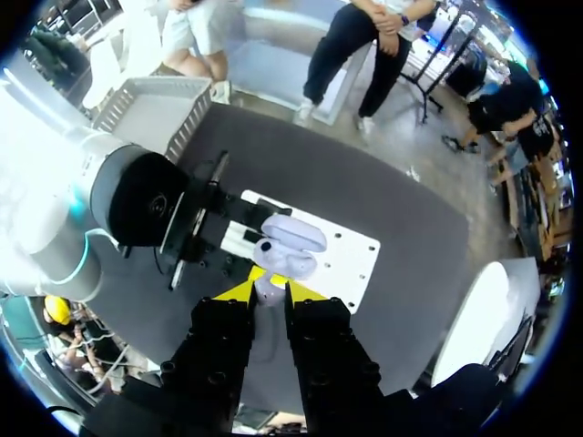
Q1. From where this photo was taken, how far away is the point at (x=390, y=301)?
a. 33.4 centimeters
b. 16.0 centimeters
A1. a

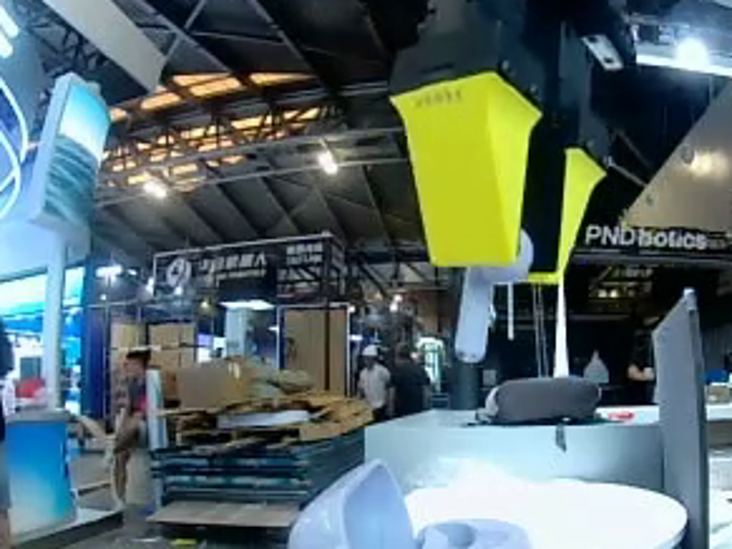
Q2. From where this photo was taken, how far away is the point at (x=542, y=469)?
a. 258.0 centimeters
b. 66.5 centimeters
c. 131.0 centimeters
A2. c

